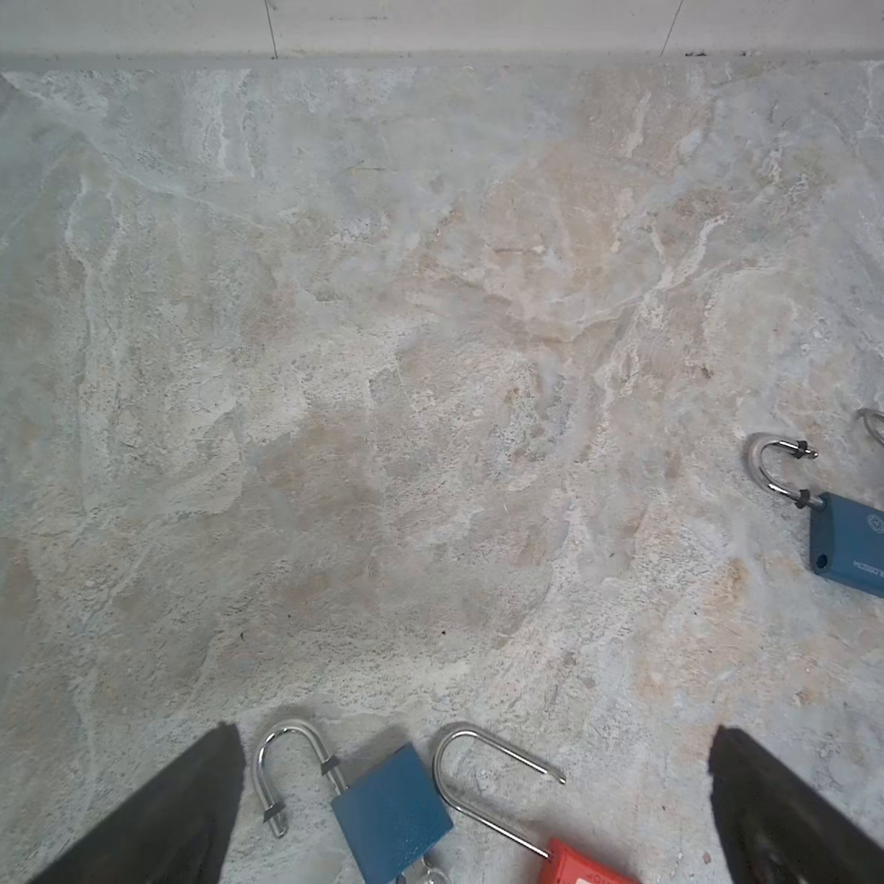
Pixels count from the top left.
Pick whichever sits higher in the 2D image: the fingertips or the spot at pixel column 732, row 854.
the fingertips
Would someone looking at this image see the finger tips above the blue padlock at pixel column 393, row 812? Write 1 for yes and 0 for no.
1
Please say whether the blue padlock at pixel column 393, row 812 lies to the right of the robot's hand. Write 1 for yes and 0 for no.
0
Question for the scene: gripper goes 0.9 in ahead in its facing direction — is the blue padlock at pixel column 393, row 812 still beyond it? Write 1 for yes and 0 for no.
1
